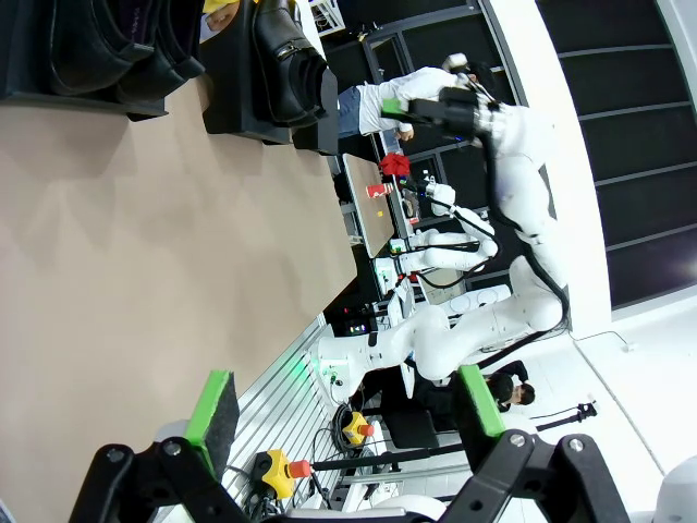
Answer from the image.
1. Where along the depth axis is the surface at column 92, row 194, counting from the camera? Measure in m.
0.34 metres
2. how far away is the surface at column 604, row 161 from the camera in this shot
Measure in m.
3.42 metres
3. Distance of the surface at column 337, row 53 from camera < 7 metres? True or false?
True
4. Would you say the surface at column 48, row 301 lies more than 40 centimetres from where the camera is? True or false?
False
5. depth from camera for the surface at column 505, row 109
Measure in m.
0.61 metres
